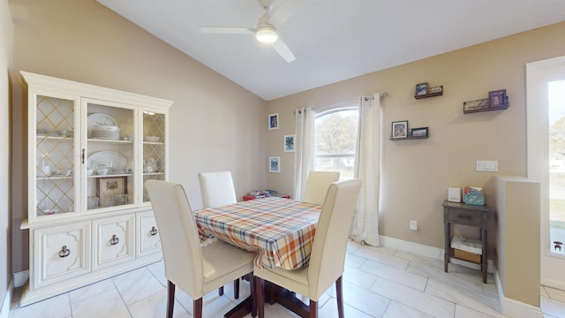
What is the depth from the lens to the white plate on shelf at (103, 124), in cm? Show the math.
Edges: (87, 129), (120, 129)
True span across the line of sight: about 35.2 cm
Span in the image = 120 - 87 = 33 px
Focal length: about 220 px
Depth = focal length * true span / span in the image = 220 * 35.2 / 33 = 234.7 cm
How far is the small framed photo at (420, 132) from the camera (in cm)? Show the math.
Edges: (410, 132), (428, 131)
True span across the line of sight: about 22.1 cm
Span in the image = sqrt((428 - 410)^2 + (132 - 131)^2) = 18 px
Depth = focal length * true span / span in the image = 220 * 22.1 / 18 = 270.1 cm
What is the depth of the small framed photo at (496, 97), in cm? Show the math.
Edges: (488, 97), (506, 97)
True span across the line of sight: about 18.7 cm
Span in the image = 506 - 488 = 18 px
Depth = focal length * true span / span in the image = 220 * 18.7 / 18 = 228.6 cm
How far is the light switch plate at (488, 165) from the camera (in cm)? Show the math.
Edges: (475, 166), (498, 166)
True span across the line of sight: about 23.9 cm
Span in the image = 498 - 475 = 23 px
Depth = focal length * true span / span in the image = 220 * 23.9 / 23 = 228.6 cm
